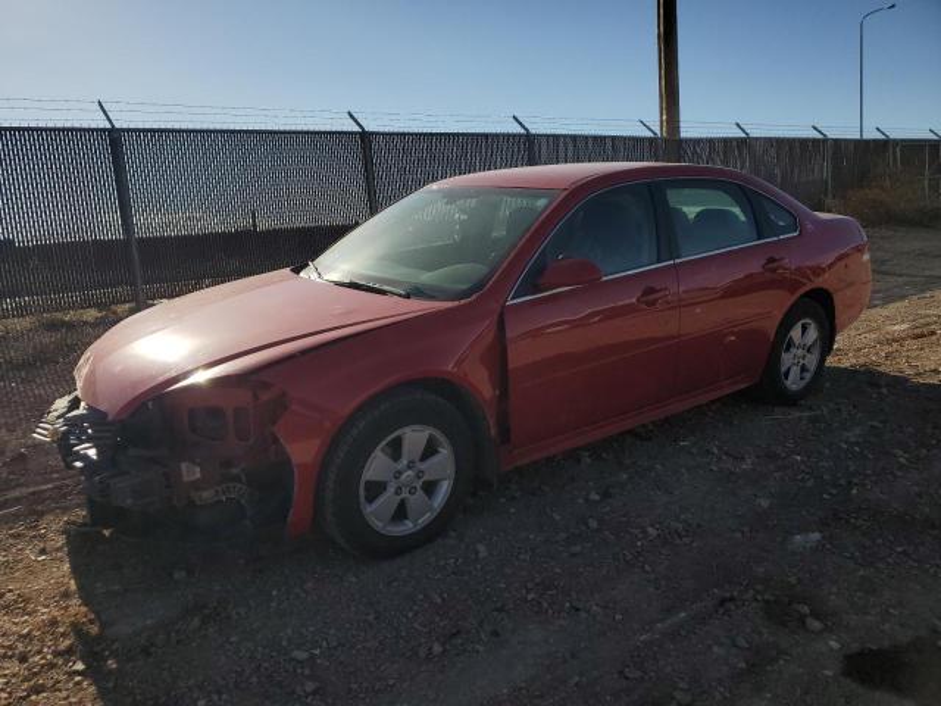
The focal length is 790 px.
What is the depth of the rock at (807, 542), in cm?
356.6
